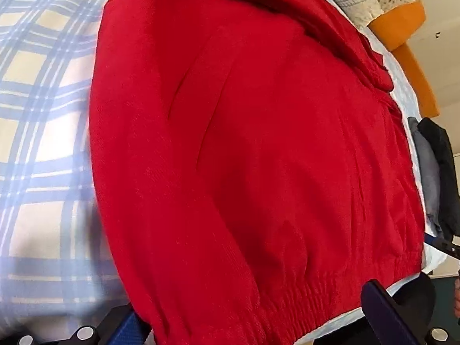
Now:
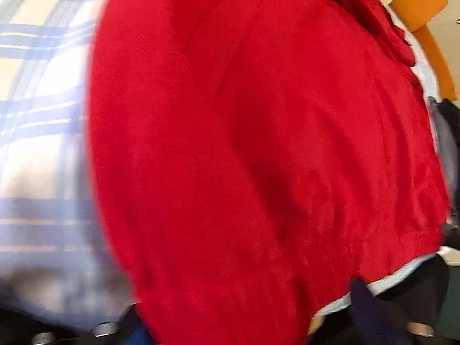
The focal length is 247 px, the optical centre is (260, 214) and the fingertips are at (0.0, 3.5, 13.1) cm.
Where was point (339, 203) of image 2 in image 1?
[311, 246]
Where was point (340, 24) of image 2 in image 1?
[316, 62]
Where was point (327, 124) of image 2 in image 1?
[299, 172]
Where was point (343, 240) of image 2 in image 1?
[317, 278]
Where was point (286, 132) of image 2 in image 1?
[260, 188]
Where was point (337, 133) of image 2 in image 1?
[308, 181]
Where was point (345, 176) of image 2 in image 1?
[317, 220]
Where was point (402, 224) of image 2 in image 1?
[379, 254]
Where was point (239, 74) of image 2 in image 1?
[217, 135]
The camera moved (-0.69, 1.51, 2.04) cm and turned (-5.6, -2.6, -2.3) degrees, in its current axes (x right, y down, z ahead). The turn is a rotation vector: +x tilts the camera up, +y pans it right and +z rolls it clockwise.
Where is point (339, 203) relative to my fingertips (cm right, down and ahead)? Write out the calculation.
Same point in image 1: (311, 246)
Lens distortion: too large to triangulate
Depth by eye ≈ 16.4 cm
Right of the camera ≈ 5.5 cm
Down from the camera ≈ -0.8 cm
From the fingertips = (right, down, depth) - fingertips = (5.5, -0.8, 16.4) - (0.0, 3.5, 13.1) = (5.5, -4.3, 3.3) cm
Between the fingers? no
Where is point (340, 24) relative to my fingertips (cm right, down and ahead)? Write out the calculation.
Same point in image 1: (316, 62)
Lens distortion: too large to triangulate
Depth by eye ≈ 19.9 cm
Right of the camera ≈ 8.7 cm
Down from the camera ≈ -20.6 cm
From the fingertips = (right, down, depth) - fingertips = (8.7, -20.6, 19.9) - (0.0, 3.5, 13.1) = (8.7, -24.1, 6.8) cm
Between the fingers? no
